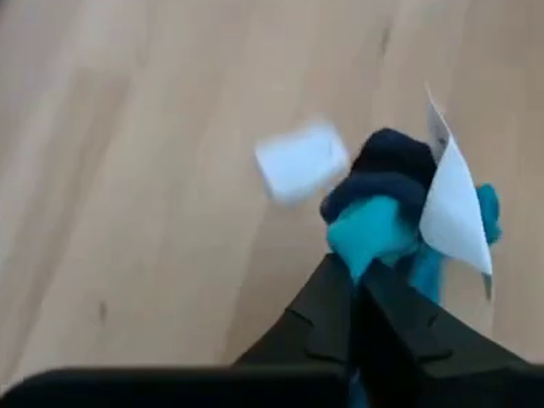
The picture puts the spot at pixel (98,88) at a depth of 25.9 centimeters.
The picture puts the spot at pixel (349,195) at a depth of 11.3 centimeters.
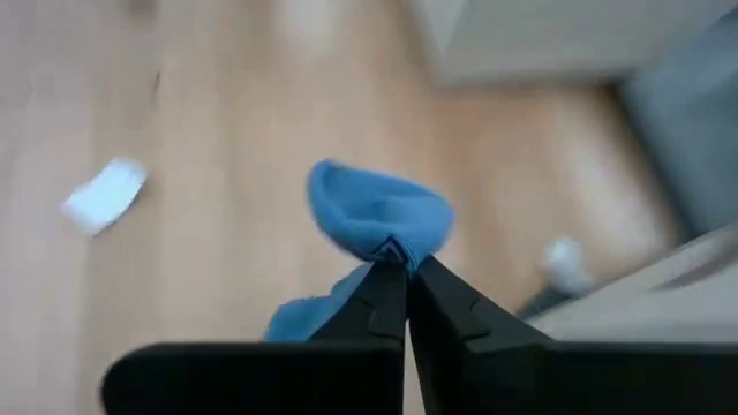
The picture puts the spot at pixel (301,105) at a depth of 34.2 centimeters.
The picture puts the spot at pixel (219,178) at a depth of 29.6 centimeters.
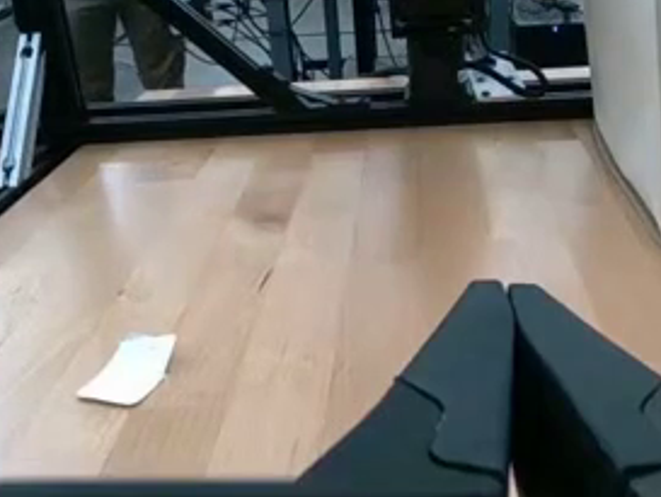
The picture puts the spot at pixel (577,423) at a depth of 6.8 centimeters.
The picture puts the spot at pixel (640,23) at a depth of 45.1 centimeters.
